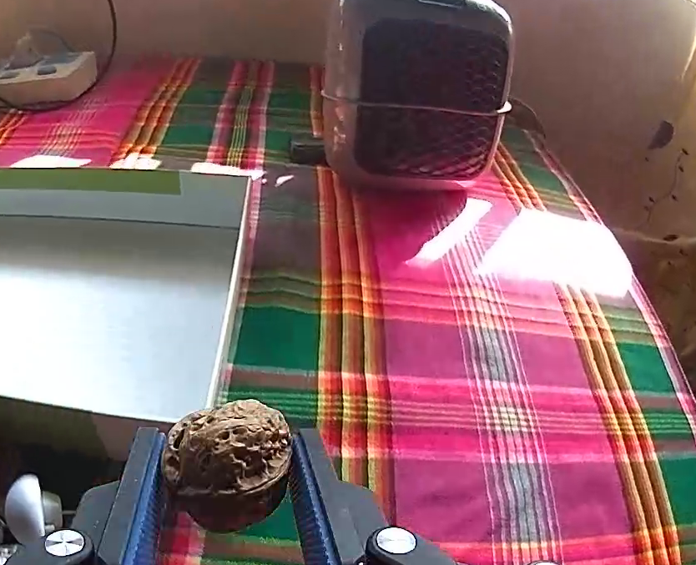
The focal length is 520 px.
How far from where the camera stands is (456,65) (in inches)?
10.97

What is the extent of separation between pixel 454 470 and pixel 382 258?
126 millimetres

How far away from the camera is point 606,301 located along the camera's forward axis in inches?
11.52

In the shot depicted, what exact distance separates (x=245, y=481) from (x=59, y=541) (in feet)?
0.132

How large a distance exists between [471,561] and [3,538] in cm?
16.4

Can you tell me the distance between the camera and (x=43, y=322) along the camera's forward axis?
206mm

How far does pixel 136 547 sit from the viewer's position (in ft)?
0.231

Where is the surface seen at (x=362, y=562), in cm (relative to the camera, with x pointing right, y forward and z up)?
(0.4, 7.5, -4.5)

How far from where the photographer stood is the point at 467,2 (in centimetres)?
26.6

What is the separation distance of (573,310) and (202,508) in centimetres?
24.7

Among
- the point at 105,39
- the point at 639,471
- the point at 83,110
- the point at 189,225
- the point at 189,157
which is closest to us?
the point at 639,471

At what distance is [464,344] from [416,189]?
5.11 inches

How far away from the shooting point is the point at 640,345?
0.885ft

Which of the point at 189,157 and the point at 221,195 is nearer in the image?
the point at 221,195

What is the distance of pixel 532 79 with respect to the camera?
1.704 ft

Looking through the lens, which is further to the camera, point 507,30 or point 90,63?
point 90,63

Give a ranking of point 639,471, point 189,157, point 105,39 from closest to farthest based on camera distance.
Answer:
point 639,471, point 189,157, point 105,39

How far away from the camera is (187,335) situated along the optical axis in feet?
0.710

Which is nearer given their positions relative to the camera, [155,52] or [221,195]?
[221,195]

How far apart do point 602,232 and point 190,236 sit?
29.3cm

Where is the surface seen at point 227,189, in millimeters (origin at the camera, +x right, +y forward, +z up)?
(-61, 257, 48)

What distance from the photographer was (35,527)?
0.124 m

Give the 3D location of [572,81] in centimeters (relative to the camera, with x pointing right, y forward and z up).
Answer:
(26.8, 51.9, 22.6)
